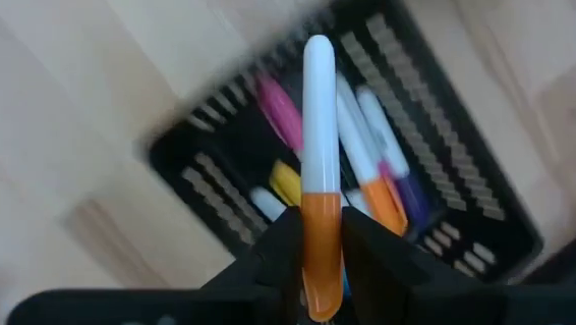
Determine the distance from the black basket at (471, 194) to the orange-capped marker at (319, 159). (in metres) About 0.112 m
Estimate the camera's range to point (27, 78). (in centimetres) About 15.6 cm
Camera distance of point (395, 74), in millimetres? About 152 mm
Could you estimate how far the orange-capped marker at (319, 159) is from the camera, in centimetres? About 9.9 cm
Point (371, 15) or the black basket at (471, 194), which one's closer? Point (371, 15)
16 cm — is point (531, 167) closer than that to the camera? No
